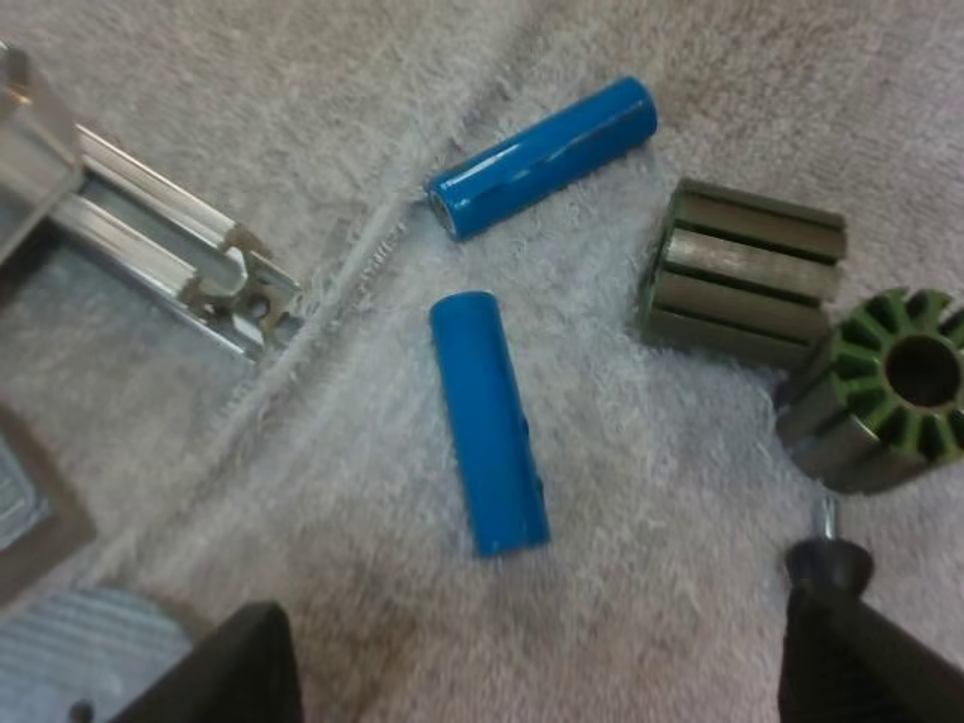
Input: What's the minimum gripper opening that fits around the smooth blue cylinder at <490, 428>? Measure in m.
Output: 0.018 m
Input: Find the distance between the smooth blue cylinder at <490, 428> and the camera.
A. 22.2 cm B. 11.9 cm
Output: A.
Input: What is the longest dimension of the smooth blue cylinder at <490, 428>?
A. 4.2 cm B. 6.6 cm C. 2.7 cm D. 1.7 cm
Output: B.
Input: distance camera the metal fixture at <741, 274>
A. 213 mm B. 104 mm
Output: A.
